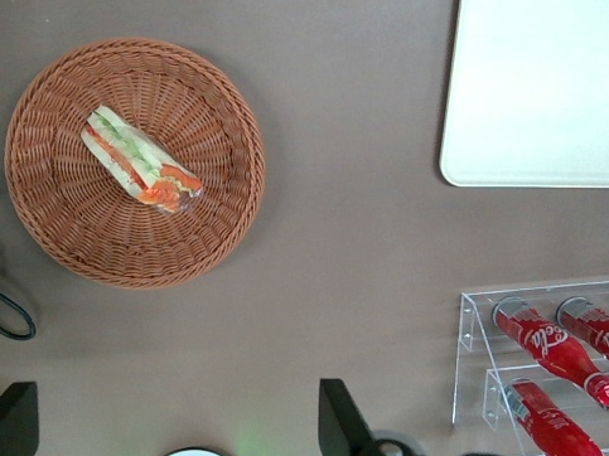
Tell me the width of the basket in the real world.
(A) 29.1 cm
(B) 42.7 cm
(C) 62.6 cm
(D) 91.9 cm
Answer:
A
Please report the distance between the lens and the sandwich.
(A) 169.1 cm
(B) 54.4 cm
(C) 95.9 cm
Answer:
B
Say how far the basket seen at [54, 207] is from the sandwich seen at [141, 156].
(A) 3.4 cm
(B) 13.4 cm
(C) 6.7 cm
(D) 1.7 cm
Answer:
B
